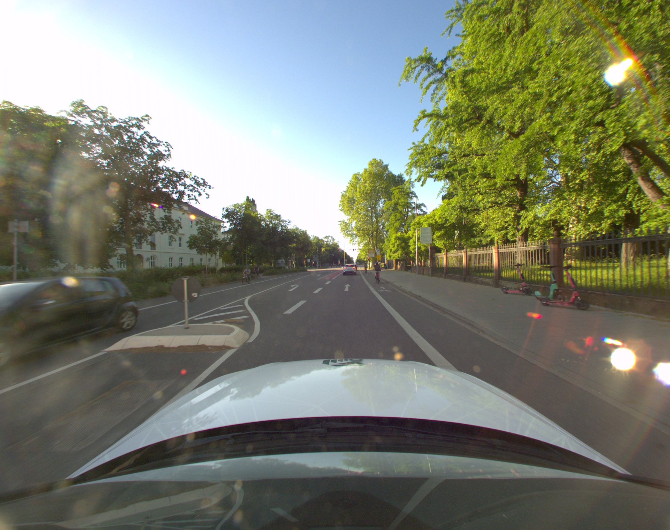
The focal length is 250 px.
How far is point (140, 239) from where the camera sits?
15618 millimetres

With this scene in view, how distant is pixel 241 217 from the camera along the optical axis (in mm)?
28675

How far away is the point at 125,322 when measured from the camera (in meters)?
6.23

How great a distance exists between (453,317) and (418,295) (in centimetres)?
430

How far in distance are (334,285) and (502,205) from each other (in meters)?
12.2

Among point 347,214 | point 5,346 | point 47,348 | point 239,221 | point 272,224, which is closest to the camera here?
point 5,346

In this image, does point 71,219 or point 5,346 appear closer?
point 5,346

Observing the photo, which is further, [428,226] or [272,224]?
[272,224]

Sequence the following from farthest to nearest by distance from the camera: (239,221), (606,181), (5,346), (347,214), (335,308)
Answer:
(347,214) > (239,221) > (606,181) > (335,308) > (5,346)

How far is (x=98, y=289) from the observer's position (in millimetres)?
6092

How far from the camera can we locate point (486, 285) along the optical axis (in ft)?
43.3

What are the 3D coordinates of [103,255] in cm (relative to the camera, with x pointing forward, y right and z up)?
(2065, -1943, 62)

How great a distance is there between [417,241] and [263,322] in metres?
24.0

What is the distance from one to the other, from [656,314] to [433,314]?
4787mm

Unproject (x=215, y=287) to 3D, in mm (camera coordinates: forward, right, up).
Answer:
(20114, -9991, -1925)

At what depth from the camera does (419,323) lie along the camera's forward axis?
649 centimetres

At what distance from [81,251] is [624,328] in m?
26.9

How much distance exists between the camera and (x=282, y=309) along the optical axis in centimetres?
880

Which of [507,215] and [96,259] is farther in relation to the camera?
[507,215]

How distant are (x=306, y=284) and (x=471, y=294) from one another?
40.8ft

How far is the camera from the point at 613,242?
6.74m

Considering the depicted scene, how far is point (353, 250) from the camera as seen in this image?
229ft

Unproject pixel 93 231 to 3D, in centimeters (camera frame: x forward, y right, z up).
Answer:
(1546, -1519, 197)
